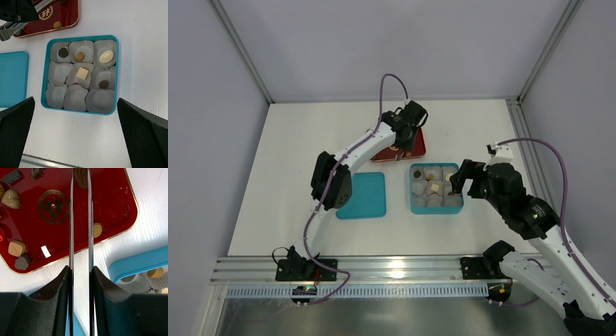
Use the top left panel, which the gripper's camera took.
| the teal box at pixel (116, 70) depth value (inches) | 11.9 |
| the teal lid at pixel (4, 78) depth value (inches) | 17.7 |
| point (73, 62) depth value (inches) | 14.3 |
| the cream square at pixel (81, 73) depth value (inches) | 14.2 |
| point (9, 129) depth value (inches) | 3.7 |
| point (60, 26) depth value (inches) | 16.1 |
